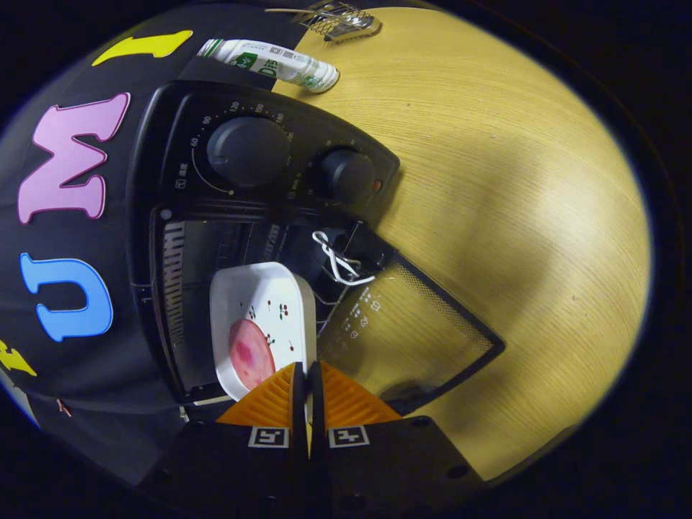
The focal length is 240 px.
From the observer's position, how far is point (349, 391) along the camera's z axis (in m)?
0.103

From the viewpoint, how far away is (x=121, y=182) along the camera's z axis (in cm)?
33.4

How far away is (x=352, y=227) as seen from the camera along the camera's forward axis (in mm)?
182

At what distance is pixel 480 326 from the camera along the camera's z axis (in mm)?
152

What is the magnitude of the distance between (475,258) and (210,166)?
18.0cm

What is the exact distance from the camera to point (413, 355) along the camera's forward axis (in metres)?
0.190

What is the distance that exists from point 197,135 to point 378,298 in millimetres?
197

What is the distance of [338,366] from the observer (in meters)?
0.247

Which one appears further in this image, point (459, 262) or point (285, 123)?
point (459, 262)

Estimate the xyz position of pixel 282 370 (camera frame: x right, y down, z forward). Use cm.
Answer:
(-3.6, 7.6, 12.3)

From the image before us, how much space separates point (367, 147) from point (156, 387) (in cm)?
91.6

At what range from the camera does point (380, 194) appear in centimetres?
17.9

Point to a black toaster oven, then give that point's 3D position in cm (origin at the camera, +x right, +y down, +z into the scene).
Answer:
(247, 216), at (-5.2, -2.7, 11.7)

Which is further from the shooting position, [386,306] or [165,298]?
[386,306]

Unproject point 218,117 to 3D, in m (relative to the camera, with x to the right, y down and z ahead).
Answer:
(-0.052, -0.072, 0.073)

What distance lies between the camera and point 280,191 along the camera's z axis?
0.121 metres

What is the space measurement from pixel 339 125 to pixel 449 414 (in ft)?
0.908

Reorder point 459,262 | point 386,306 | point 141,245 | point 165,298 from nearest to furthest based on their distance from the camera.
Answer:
point 141,245
point 165,298
point 459,262
point 386,306
